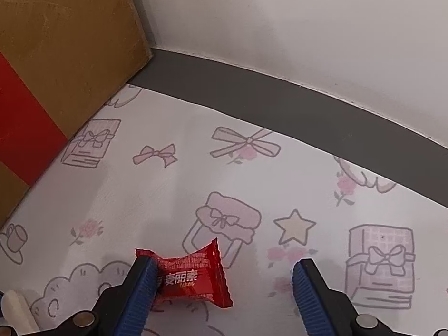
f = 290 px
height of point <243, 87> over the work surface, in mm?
It's 0 millimeters up.
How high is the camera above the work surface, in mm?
The camera is at 133 millimeters.
